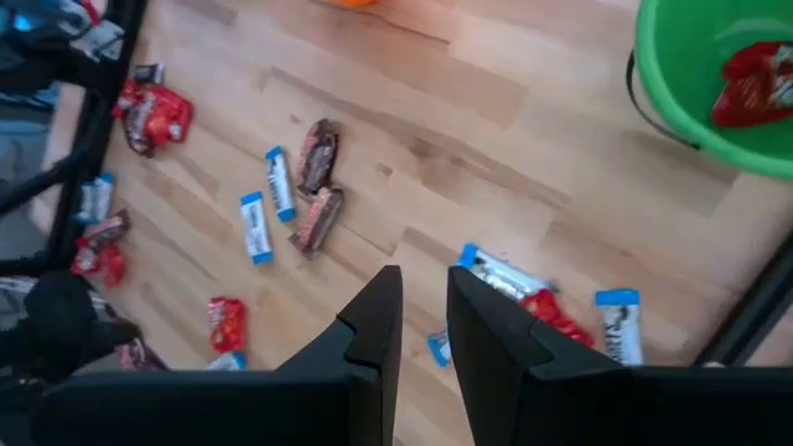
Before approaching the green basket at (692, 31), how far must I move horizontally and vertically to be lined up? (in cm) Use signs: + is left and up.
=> [-20.7, +8.2]
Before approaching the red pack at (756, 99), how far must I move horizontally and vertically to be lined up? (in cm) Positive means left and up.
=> [-25.1, +3.6]
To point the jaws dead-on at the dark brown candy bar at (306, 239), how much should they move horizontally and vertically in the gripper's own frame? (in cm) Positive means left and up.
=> [+11.7, -13.7]
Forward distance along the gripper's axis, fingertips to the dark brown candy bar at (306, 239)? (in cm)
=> 35.0
